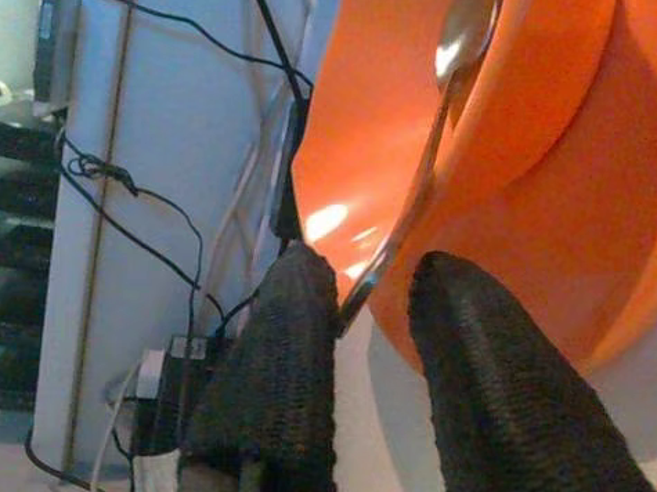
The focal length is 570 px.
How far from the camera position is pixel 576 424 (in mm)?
63

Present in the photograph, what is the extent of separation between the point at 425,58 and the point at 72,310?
1.576 feet

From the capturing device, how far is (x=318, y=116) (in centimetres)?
27.2

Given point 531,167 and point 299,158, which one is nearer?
point 531,167

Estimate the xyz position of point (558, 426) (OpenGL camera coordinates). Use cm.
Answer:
(2.5, -2.0, -6.2)

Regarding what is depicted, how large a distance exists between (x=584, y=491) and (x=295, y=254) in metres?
0.06

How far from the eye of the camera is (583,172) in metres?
0.14

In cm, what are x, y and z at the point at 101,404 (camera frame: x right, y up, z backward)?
(-26.0, -18.2, -64.3)

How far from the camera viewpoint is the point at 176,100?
0.52 m

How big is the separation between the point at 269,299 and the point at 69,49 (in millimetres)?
476

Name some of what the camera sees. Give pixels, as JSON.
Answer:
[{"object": "handle", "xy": [399, 241]}]

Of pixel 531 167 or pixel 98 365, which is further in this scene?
pixel 98 365

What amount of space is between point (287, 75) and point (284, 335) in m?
0.45

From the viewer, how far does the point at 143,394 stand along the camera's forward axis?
0.55 meters

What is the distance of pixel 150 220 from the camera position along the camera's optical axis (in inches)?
22.13

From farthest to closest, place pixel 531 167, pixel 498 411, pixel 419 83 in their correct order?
pixel 419 83 > pixel 531 167 > pixel 498 411

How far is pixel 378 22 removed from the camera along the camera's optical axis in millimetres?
252

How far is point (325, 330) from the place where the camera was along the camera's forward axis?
7.8cm
